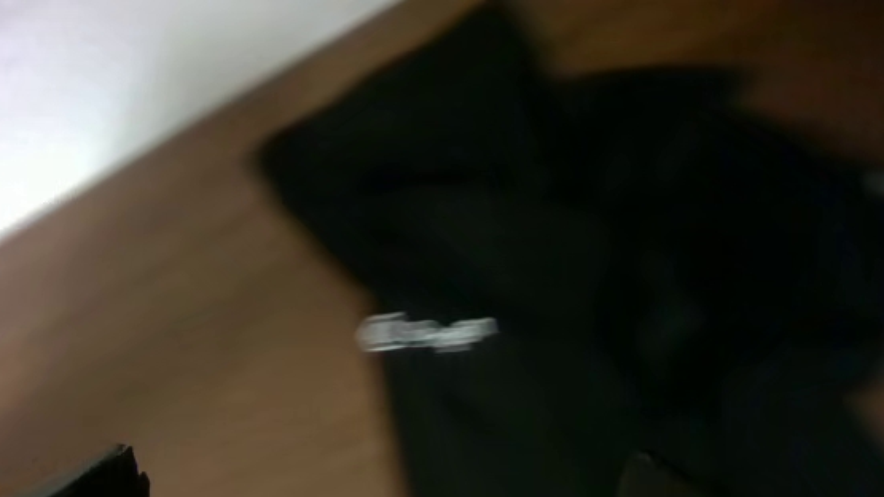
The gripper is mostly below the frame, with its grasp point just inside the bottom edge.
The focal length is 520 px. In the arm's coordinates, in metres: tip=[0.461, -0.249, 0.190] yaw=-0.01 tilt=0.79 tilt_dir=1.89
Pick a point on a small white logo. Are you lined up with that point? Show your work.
Small white logo: at (389, 333)
Going straight down, the gripper lands at: (494, 457)
Error right in the image ≈ -0.059 m
Error up in the image ≈ 0.070 m
Image right, in the arm's axes = (cos(yaw), sin(yaw)) = (cos(-0.01), sin(-0.01)) = (1.000, -0.010)
Image up, in the arm's axes = (-sin(yaw), cos(yaw)) = (0.010, 1.000)
Move = error right × image right + error up × image up = -0.059 × (1.000, -0.010) + 0.070 × (0.010, 1.000) = (-0.058, 0.071) m
Target = tip + move = (0.461, -0.249) + (-0.058, 0.071) = (0.403, -0.178) m
Distance to move = √((-0.058)² + 0.071²) = 0.092 m
Lined up (within 0.02 m)? 0.092 ≥ 0.02, so no
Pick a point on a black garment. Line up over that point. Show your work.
Black garment: at (591, 209)
Going straight down, the gripper lands at: (494, 457)
Error right in the image ≈ 0.061 m
Error up in the image ≈ 0.132 m
Image right, in the arm's axes = (cos(yaw), sin(yaw)) = (cos(-0.01), sin(-0.01)) = (1.000, -0.010)
Image up, in the arm's axes = (-sin(yaw), cos(yaw)) = (0.010, 1.000)
Move = error right × image right + error up × image up = 0.061 × (1.000, -0.010) + 0.132 × (0.010, 1.000) = (0.062, 0.131) m
Target = tip + move = (0.461, -0.249) + (0.062, 0.131) = (0.523, -0.118) m
Distance to move = √(0.062² + 0.131²) = 0.145 m
Lined up before moving (within 0.02 m)? 0.145 ≥ 0.02, so no
